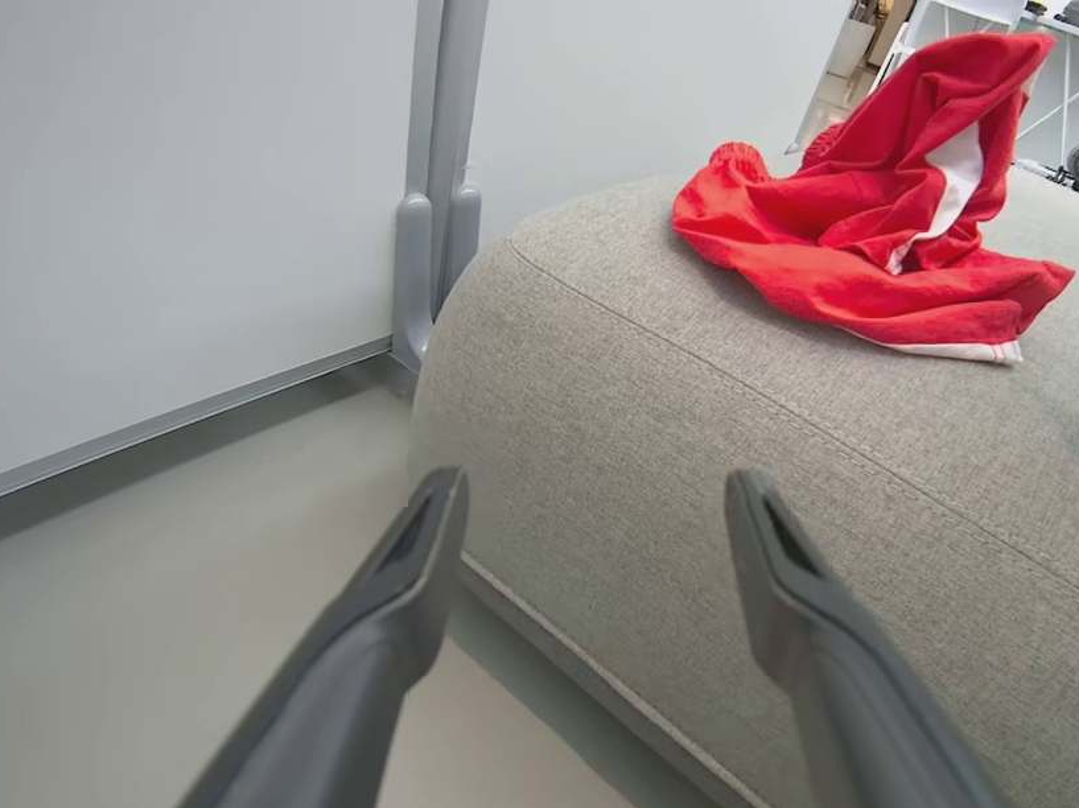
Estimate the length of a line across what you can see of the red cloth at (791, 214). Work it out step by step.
Actual span ≈ 18.6 cm
Endpoints: (674, 224), (1004, 196)
Apparent span = √((1004 - 674)² + (224 - 196)²) = 331 px
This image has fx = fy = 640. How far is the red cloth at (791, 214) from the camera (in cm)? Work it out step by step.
Distance = focal length × actual span / apparent span = 640 × 18.6 / 331 = 36.0 cm
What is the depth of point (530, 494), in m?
0.386
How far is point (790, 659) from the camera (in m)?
0.082
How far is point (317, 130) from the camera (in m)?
0.513
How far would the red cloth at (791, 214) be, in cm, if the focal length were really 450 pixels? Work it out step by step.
Distance = focal length × actual span / apparent span = 450 × 18.6 / 331 = 25.3 cm
